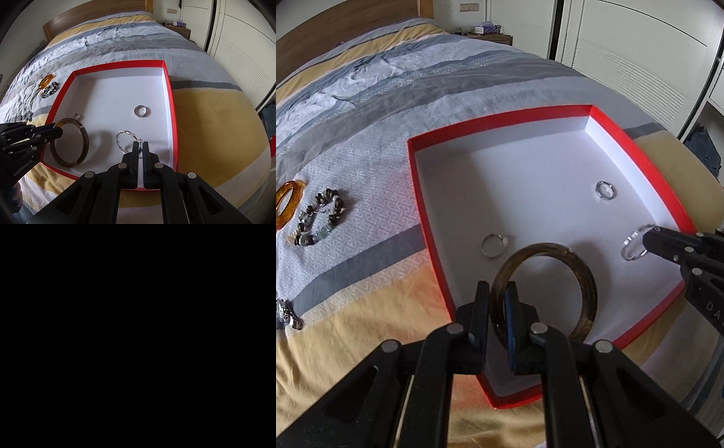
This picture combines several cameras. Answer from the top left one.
what is distance of the spot at (x=53, y=162) to the camera
In cm, please. Roughly is fine. Format: JSON
Answer: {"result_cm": 13}
The spot at (x=177, y=45) is further than the stone at (x=76, y=115) by how much? In cm, please. Roughly is fine. Format: JSON
Answer: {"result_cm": 14}
What distance is the spot at (x=115, y=74) from the camera at? In cm, please. Roughly is fine. Format: JSON
Answer: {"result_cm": 21}
the spot at (x=58, y=120) vs the spot at (x=149, y=195), which is further away
Format: JSON
Answer: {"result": "spot at (x=58, y=120)"}
